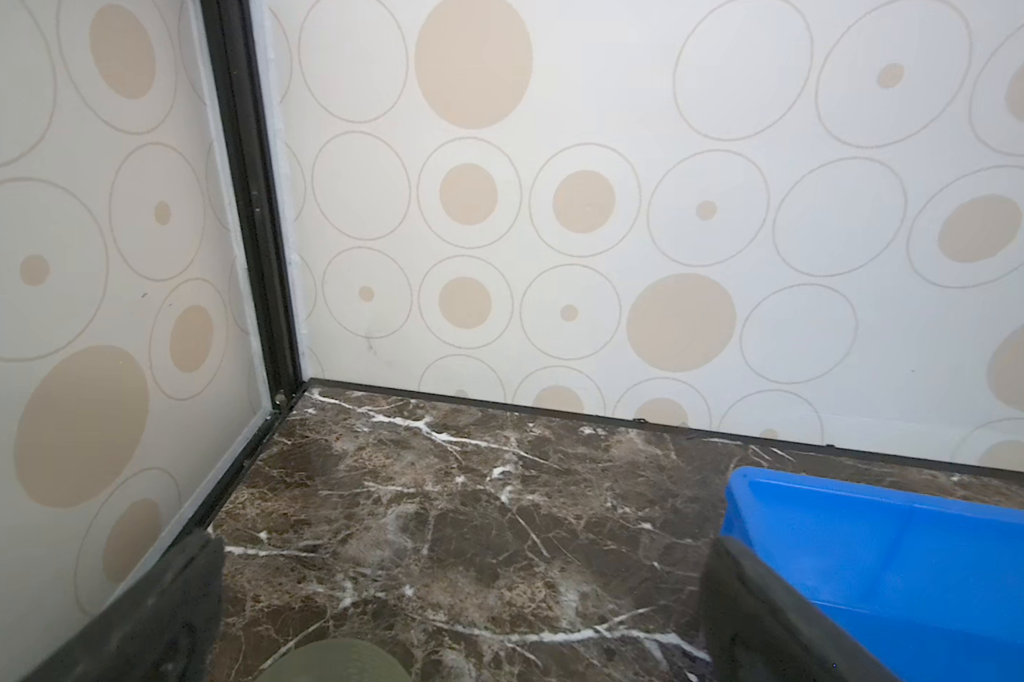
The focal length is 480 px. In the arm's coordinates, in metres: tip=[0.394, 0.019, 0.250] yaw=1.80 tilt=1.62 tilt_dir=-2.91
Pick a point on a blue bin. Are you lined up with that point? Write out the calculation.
Blue bin: pixel (1000, 604)
Going straight down, the gripper lands: below the picture
Offset right in the picture ≈ 0.354 m
Offset up in the picture ≈ 0.135 m
Picture right, in the arm's axes = (cos(yaw), sin(yaw)) = (cos(1.80), sin(1.80)) = (-0.227, 0.974)
Picture up, in the arm's axes = (-sin(yaw), cos(yaw)) = (-0.974, -0.227)
Move = offset right × picture right + offset up × picture up = 0.354 × (-0.227, 0.974) + 0.135 × (-0.974, -0.227) = (-0.212, 0.314) m
Goal = tip + move = (0.394, 0.019) + (-0.212, 0.314) = (0.182, 0.333) m
Length of the move = √((-0.212)² + 0.314²) = 0.379 m
Lined up (within 0.02 m)? 0.379 ≥ 0.02, so no
